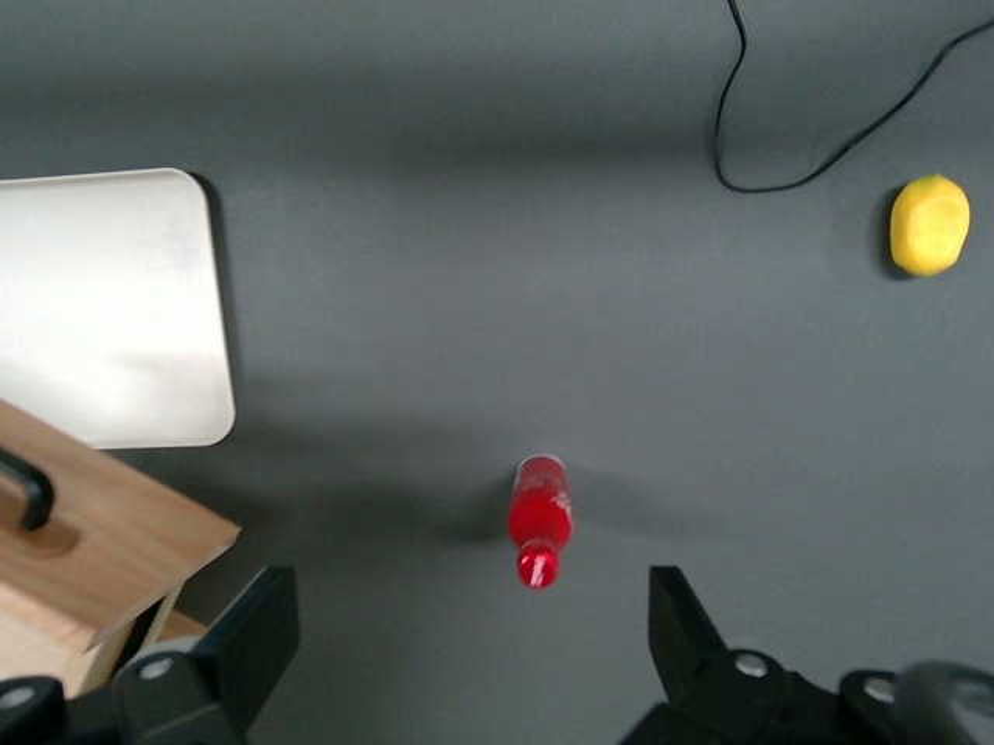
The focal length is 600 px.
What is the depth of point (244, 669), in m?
0.116
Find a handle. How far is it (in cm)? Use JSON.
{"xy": [30, 488], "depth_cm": 34.2}
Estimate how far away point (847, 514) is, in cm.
57.6
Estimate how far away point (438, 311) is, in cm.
56.8
